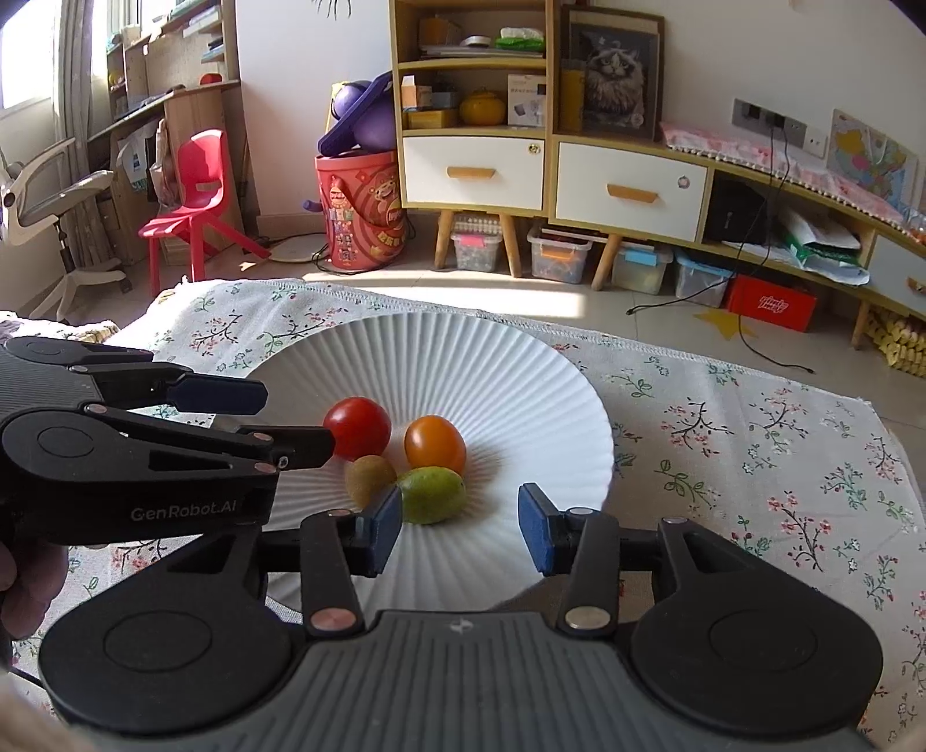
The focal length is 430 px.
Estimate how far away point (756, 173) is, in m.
0.752
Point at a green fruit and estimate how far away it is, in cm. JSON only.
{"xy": [433, 495], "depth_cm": 18.9}
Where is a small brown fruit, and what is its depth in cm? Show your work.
Location: (369, 479)
Endpoints: (347, 492), (390, 463)
Size in the image = √((390 − 347)² + (492 − 463)²) = 52 px
Actual size ≈ 2.6 cm
Depth = focal length × actual size ÷ size in the image = 430 × 2.6 ÷ 52 = 21.5 cm
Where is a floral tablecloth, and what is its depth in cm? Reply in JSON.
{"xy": [753, 440], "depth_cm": 25.2}
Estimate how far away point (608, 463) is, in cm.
18.4
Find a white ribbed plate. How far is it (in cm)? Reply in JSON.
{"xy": [463, 359], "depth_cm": 27.2}
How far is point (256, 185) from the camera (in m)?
1.439
